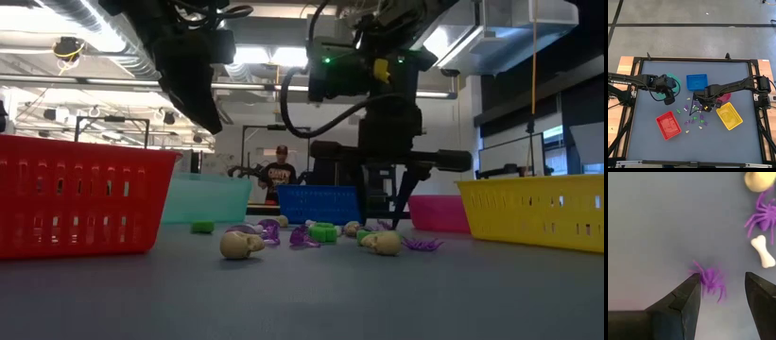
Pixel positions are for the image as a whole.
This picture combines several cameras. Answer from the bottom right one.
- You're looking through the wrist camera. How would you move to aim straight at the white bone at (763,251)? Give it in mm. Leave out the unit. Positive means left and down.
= (-28, -22)
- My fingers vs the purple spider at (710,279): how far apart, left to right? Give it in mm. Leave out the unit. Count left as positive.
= +8
